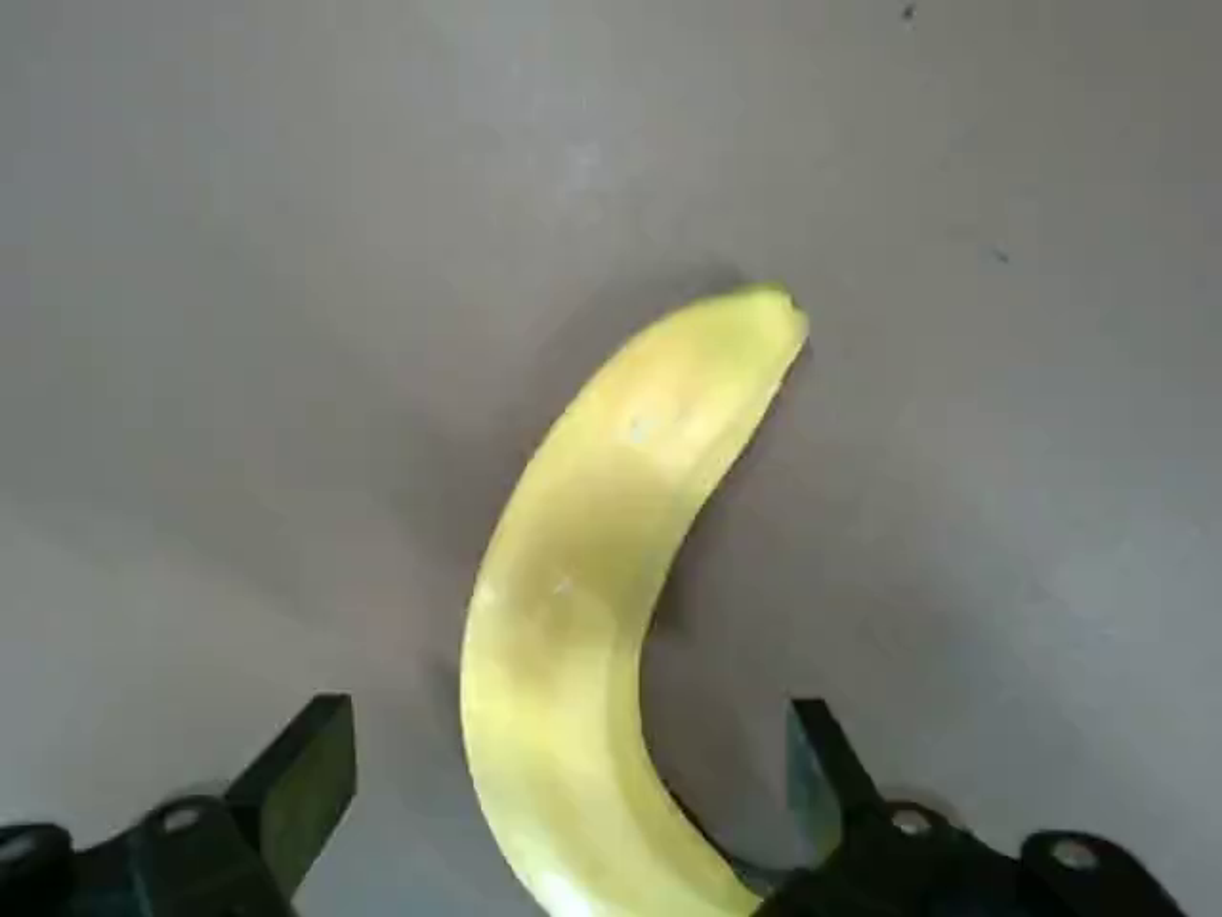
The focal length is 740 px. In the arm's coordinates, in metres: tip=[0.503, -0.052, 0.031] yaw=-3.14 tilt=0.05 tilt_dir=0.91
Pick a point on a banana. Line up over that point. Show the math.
Banana: pixel (592, 831)
Going straight down, the gripper lands at: (577, 698)
Gap right in the image ≈ 0.003 m
Gap up in the image ≈ -0.033 m
Image right, in the arm's axes = (cos(yaw), sin(yaw)) = (cos(-3.14), sin(-3.14)) = (-1.000, -0.002)
Image up, in the arm's axes = (-sin(yaw), cos(yaw)) = (0.002, -1.000)
Move = gap right × image right + gap up × image up = 0.003 × (-1.000, -0.002) + (-0.033) × (0.002, -1.000) = (-0.003, 0.033) m
Goal = tip + move = (0.503, -0.052) + (-0.003, 0.033) = (0.500, -0.019) m
Distance to move = √((-0.003)² + 0.033²) = 0.033 m
Already lined up (within 0.02 m)? 0.033 ≥ 0.02, so no
